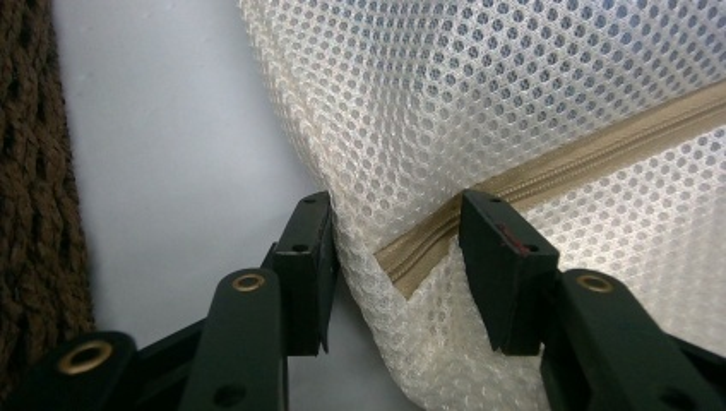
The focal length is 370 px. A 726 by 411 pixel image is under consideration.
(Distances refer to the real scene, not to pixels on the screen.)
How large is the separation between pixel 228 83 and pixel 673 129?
5.59 inches

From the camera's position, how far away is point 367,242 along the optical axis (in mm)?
89

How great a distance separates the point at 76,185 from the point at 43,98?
0.107 feet

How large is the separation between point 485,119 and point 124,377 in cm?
9.5

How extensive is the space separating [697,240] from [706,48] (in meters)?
0.05

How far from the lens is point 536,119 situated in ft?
0.33

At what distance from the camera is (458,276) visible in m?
0.09

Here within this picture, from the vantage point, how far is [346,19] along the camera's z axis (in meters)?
0.10

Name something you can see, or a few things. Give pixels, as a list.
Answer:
- mesh (514,84)

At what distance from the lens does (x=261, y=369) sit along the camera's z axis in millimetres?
48

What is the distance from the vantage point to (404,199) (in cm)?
9.0

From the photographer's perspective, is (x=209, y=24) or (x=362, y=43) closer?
(x=362, y=43)

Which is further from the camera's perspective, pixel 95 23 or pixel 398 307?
pixel 95 23

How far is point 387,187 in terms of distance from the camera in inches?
3.59

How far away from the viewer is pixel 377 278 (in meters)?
0.08

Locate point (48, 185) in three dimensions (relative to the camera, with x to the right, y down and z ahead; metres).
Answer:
(-0.085, -0.005, 0.100)

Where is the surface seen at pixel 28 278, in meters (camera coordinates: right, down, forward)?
(-0.072, 0.016, 0.079)
